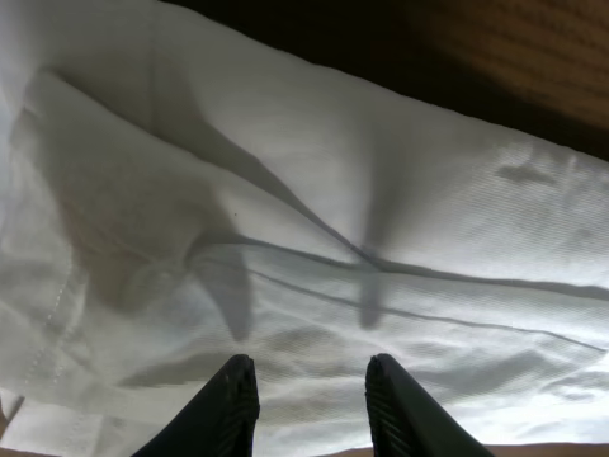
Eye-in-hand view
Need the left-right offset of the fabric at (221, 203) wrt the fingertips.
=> left by 0.018 meters
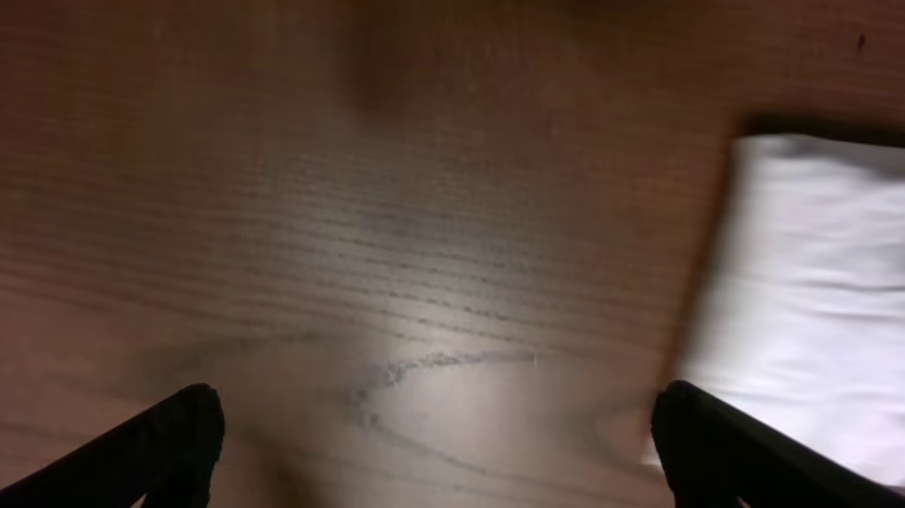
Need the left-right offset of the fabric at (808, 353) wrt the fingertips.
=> right by 0.167 meters
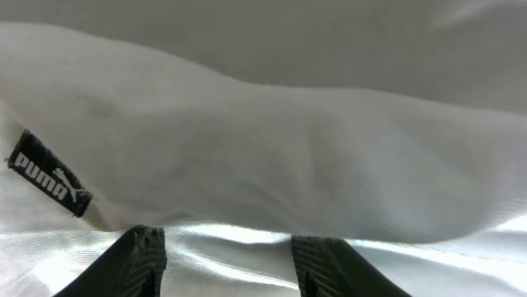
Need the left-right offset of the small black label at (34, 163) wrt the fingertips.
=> left by 0.054 meters
